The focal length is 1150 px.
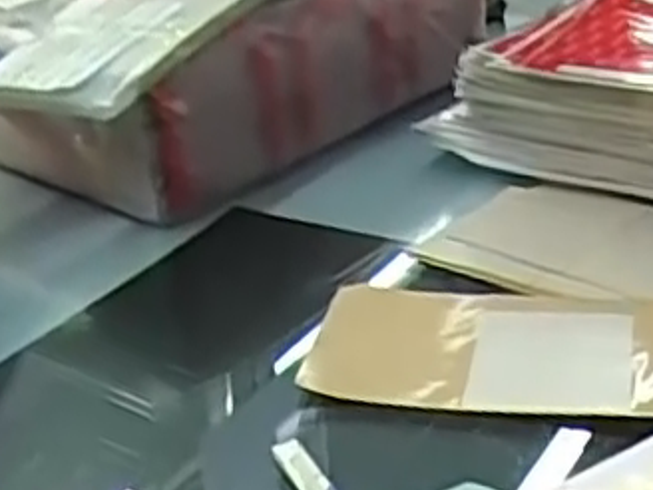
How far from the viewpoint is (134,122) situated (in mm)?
611

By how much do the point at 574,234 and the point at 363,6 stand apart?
21.5 centimetres

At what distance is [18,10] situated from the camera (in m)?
0.716

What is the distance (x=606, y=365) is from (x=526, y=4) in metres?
0.500

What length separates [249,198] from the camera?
658mm

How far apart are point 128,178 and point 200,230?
48mm

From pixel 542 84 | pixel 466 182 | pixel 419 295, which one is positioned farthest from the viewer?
pixel 466 182

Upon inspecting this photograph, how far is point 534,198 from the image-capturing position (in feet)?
2.041

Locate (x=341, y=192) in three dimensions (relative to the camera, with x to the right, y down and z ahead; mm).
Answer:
(9, -31, 690)

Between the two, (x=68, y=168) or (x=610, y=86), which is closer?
(x=610, y=86)

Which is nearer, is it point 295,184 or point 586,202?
point 586,202

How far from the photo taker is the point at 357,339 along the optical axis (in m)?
0.500

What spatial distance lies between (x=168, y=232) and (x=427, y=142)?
161 millimetres

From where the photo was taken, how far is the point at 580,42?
0.644m

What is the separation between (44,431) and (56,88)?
0.191 metres

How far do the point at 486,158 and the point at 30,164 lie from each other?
273mm

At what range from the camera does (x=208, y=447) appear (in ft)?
4.203

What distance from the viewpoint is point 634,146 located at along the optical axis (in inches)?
23.50

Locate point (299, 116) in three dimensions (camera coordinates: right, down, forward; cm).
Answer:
(-1.6, -7.8, 70.7)

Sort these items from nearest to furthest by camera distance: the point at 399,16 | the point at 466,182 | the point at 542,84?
the point at 542,84, the point at 466,182, the point at 399,16

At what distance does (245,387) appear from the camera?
129.1 cm

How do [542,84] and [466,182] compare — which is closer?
[542,84]

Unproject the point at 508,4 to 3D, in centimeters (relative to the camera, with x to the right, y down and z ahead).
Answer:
(14.5, -19.1, 92.6)
